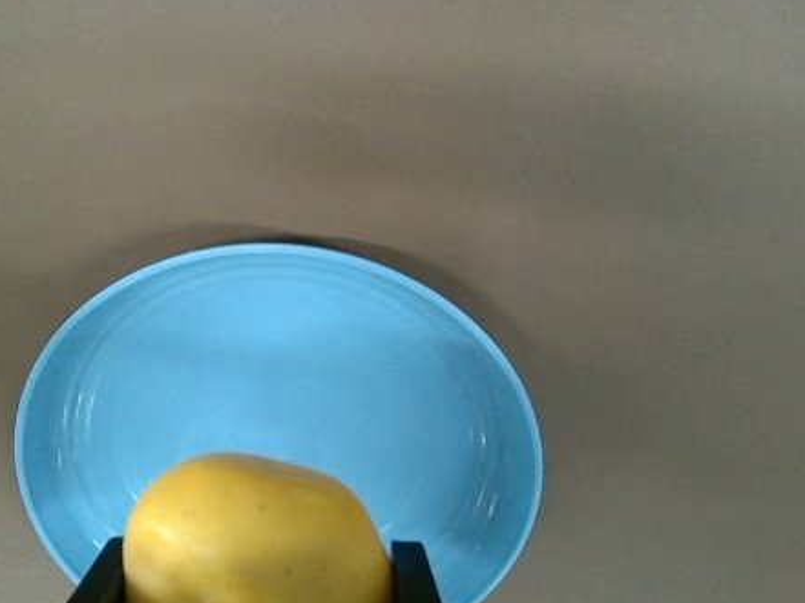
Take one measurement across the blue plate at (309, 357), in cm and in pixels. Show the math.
Real size ≈ 18.5 cm
Edges: (22, 398), (538, 443)
Apparent size = √((538 - 22)² + (443 - 398)²) = 518 px
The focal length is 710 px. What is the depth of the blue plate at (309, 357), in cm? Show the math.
Distance from the camera = focal length × real size / apparent size = 710 × 18.5 / 518 = 25.4 cm
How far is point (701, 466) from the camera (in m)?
0.284
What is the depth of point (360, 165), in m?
0.236
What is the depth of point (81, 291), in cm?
25.9
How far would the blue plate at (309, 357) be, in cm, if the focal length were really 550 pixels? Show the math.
Distance from the camera = focal length × real size / apparent size = 550 × 18.5 / 518 = 19.6 cm
